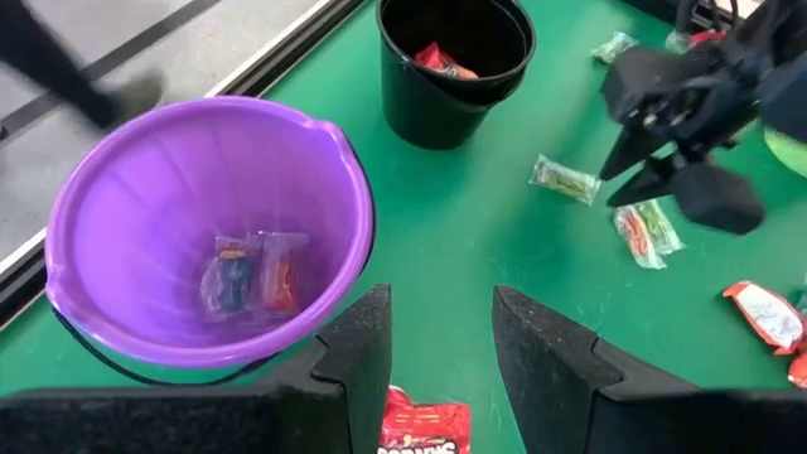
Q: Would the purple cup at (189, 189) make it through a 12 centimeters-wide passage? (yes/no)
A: no
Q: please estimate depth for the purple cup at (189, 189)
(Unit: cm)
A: 29.4 centimeters
